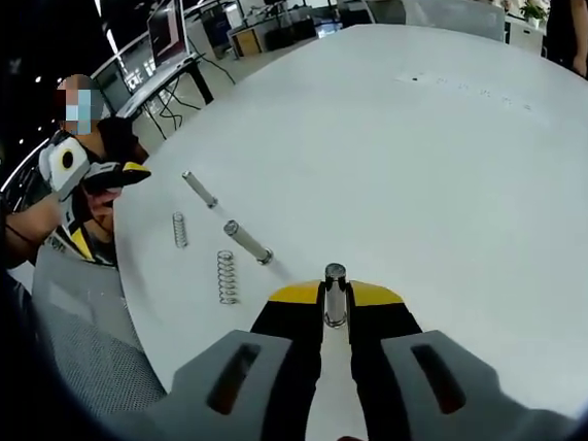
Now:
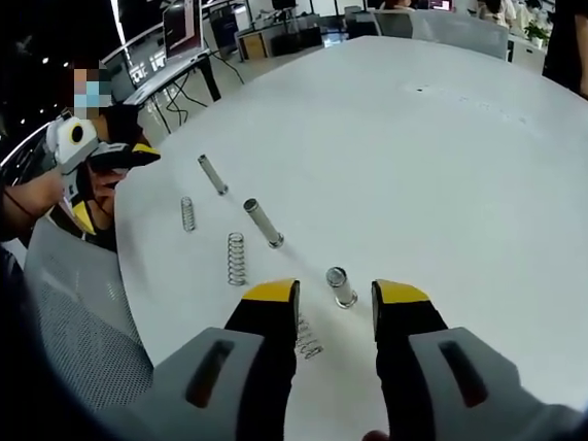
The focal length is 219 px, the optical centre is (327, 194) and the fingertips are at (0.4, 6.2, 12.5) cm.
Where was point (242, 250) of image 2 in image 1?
[232, 268]
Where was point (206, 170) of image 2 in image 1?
[193, 186]
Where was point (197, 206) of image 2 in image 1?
[188, 221]
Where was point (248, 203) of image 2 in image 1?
[228, 226]
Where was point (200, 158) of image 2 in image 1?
[186, 174]
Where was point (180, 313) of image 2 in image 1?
[179, 330]
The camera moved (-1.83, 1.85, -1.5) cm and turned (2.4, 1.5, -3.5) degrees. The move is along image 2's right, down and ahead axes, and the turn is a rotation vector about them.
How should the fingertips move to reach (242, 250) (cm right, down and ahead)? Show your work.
Same point in image 1: (232, 268)
Lens distortion: too large to triangulate
Estimated depth ≈ 19.9 cm
Right of the camera ≈ -8.4 cm
Down from the camera ≈ 5.5 cm
Offset = (right, down, depth) − fingertips = (-8.4, 5.5, 19.9) − (0.4, 6.2, 12.5) = (-8.8, -0.7, 7.4) cm
If I closed now, would that point be between the fingertips? no
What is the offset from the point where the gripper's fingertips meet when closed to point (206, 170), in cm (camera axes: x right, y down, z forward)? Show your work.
Same point in image 1: (193, 186)
Lens distortion: too large to triangulate
Estimated depth ≈ 24.3 cm
Right of the camera ≈ -15.2 cm
Down from the camera ≈ -3.1 cm
Offset = (right, down, depth) − fingertips = (-15.2, -3.1, 24.3) − (0.4, 6.2, 12.5) = (-15.6, -9.3, 11.8) cm
If I closed now, would that point be between the fingertips? no
